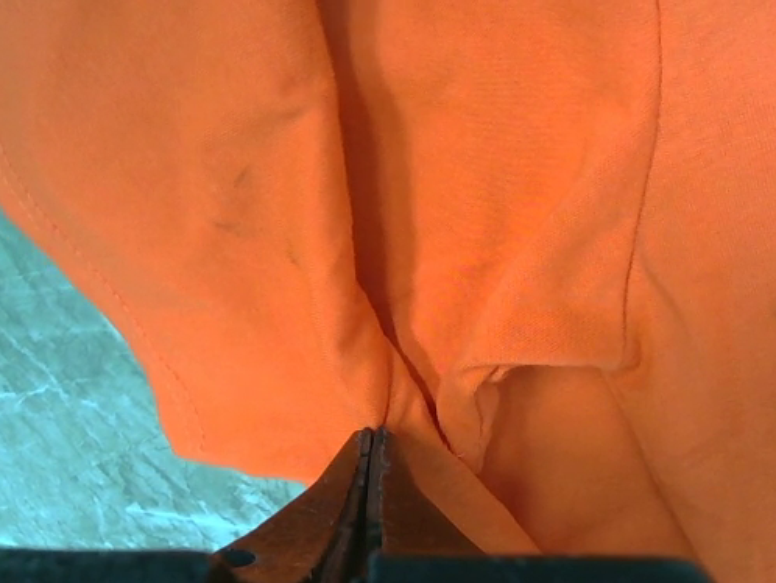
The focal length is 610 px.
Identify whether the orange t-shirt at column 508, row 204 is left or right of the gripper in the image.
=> right
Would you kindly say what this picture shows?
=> The picture shows a close view of a folded orange cloth garment on a teal marbled surface, with a dark gripper touching it.
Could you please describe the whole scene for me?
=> A piece of orange fabric with visible seams and folds, which looks like a garment, fills most of the view. It lies on a teal surface with a pale, marble-like pattern, seen at the left. The dark tips of a gripper reach in from the bottom edge and meet at the fabric.
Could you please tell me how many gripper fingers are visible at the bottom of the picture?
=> There are two gripper fingers visible.
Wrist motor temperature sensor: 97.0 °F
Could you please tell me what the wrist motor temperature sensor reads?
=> The wrist motor temperature sensor reads 97.0 °F.
